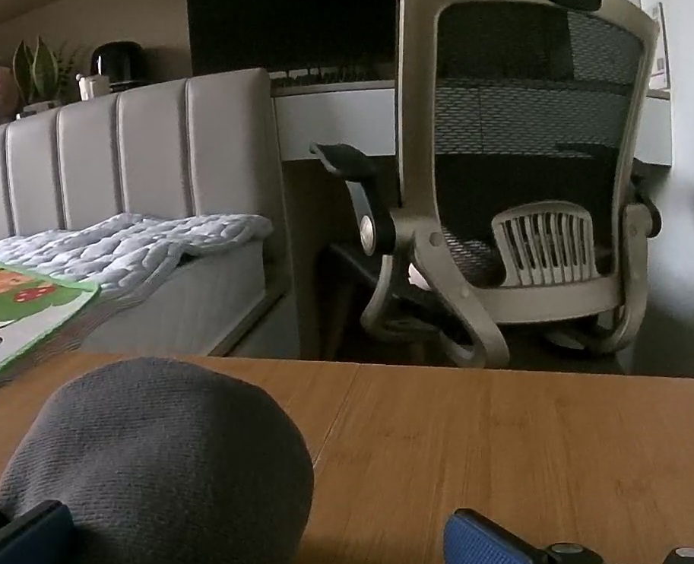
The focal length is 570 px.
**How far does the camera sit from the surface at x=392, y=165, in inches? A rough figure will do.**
33 in

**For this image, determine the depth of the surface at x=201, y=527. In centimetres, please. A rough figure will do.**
13 cm

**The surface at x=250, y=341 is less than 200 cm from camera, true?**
yes

